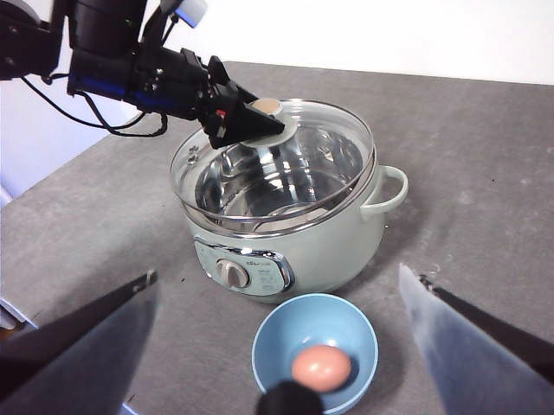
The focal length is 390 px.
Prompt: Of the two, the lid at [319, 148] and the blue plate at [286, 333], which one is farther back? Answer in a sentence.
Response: The lid is the more distant one.

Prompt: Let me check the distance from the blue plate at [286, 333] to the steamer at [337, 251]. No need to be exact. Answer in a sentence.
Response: My estimate is 10 cm.

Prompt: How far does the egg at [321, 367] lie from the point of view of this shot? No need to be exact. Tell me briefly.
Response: Roughly 37 cm from the viewpoint.

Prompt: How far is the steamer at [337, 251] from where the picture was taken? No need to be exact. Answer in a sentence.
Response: The depth is 41 cm.

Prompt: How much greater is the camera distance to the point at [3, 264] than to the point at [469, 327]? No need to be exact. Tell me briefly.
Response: About 54 cm.

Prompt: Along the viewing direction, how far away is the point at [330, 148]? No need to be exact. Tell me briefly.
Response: Around 52 cm.

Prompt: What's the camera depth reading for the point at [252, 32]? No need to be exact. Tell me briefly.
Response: Around 100 cm.

